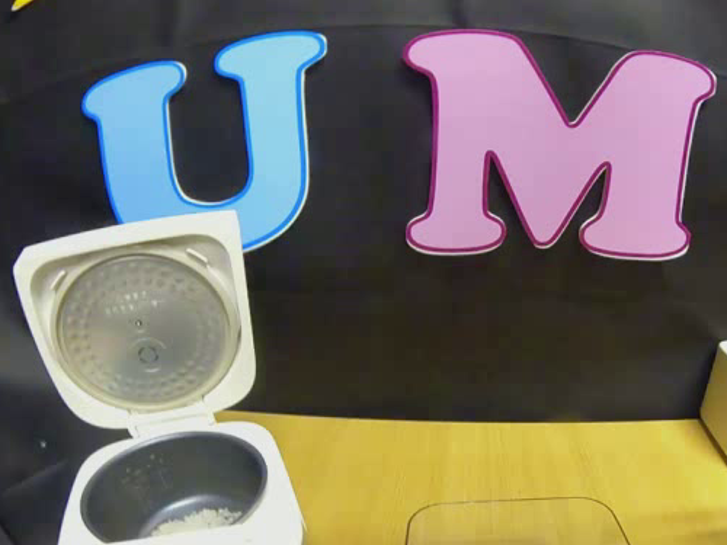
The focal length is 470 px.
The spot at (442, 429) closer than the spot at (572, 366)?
no
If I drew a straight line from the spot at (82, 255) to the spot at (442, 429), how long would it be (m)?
around 0.597 metres
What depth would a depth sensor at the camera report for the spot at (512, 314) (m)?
around 0.591 metres
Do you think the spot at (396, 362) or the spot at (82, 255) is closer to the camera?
the spot at (82, 255)
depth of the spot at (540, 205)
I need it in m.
around 0.512 metres
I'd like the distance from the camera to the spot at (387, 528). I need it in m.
around 0.486 metres
